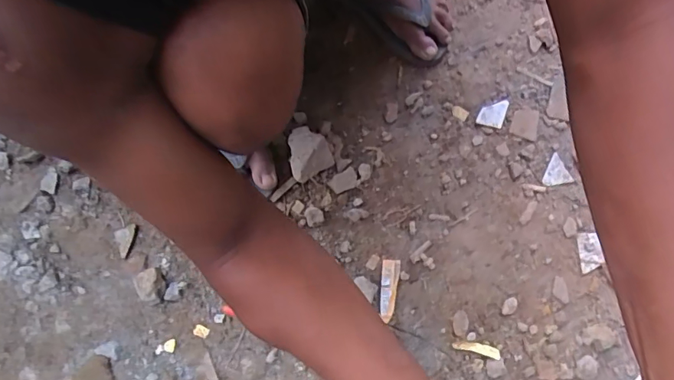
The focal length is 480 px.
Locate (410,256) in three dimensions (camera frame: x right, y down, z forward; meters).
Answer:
(0.101, 0.091, 0.656)

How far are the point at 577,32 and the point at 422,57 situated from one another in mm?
415

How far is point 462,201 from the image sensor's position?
0.68 metres

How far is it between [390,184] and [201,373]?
1.175 ft

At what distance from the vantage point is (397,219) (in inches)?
26.59

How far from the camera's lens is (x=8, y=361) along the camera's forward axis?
60.1cm

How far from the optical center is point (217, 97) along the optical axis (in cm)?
29.8

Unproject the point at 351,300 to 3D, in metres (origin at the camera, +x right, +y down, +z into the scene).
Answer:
(0.012, 0.091, 0.396)

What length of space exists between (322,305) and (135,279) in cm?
36.7

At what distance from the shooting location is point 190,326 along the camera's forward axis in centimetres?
63.5

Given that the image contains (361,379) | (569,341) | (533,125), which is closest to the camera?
(361,379)

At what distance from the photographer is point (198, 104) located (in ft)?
0.99

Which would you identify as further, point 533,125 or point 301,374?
point 533,125

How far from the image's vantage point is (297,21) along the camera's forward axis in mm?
311

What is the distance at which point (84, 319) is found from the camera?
24.65 inches

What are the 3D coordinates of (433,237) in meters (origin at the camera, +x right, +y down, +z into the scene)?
(0.134, 0.066, 0.661)

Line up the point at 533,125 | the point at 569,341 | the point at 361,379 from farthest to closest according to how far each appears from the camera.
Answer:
the point at 533,125 → the point at 569,341 → the point at 361,379

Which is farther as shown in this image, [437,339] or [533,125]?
[533,125]

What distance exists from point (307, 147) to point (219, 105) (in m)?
0.35

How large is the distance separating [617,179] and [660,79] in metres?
0.06

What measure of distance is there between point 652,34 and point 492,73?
0.46 m

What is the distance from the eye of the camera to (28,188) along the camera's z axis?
674 mm
